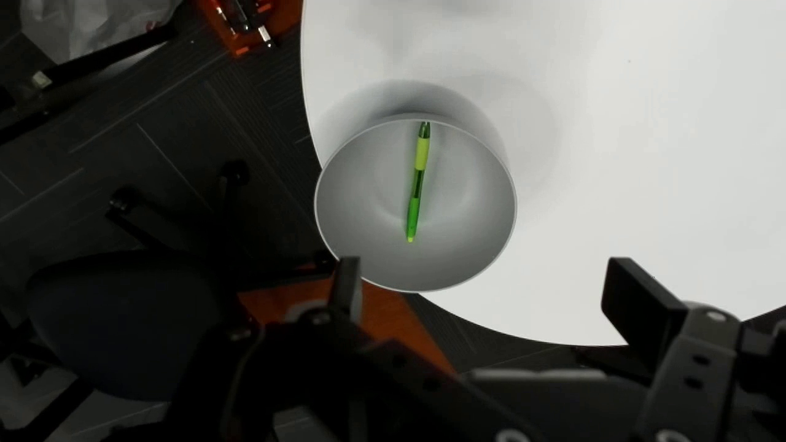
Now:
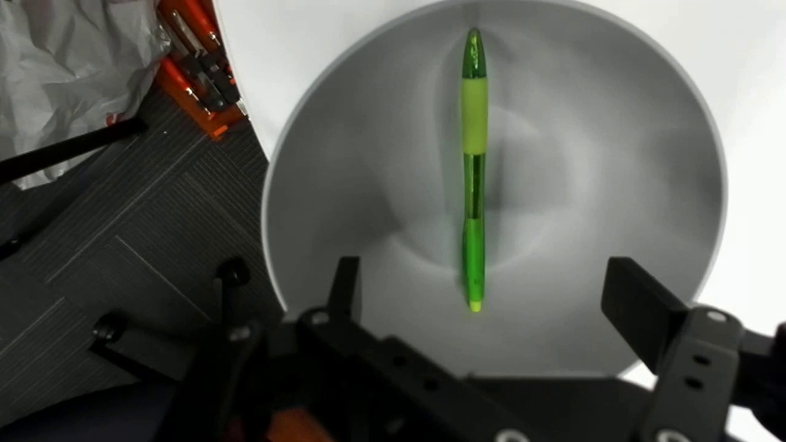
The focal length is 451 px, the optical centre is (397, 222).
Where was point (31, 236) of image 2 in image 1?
[60, 110]
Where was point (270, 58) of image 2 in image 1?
[322, 97]
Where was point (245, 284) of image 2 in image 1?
[246, 185]
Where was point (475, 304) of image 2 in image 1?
[410, 238]
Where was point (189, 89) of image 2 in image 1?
[219, 9]
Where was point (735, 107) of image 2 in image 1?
[558, 162]
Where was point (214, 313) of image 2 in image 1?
[214, 203]
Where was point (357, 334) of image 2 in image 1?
on the gripper
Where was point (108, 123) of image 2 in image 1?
[147, 28]
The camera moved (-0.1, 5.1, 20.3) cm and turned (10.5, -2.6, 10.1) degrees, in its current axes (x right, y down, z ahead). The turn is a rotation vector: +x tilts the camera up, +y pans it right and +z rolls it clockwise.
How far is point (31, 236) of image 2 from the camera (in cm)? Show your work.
In image 1: (60, 110)
Lens distortion: small
With the camera's turn undone = (60, 110) rotated by (-10.5, 2.6, -10.1) degrees = (89, 252)
Shift in x = 89 − 31 = 58 px
Pixels from centre = 89 − 397 = -308 px
Depth = (focal length × move right − pixels from centre × move ahead) ÷ shift = (451 × (-0.1) − (-308) × 20.3) ÷ 58 = (-45.1 − (-6252.4)) ÷ 58 = 6207.3 ÷ 58 = 107.0 cm
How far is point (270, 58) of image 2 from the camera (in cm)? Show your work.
In image 1: (322, 97)
Lens distortion: small
With the camera's turn undone = (322, 97) rotated by (-10.5, 2.6, -10.1) degrees = (332, 195)
Shift in y = 195 − 58 = 137 px
Pixels from centre = 195 − 222 = -27 px
Depth = (focal length × move down − pixels from centre × move ahead) ÷ shift = (451 × 5.1 − (-27) × 20.3) ÷ 137 = (2300.1 − (-548.1)) ÷ 137 = 2848.2 ÷ 137 = 20.8 cm
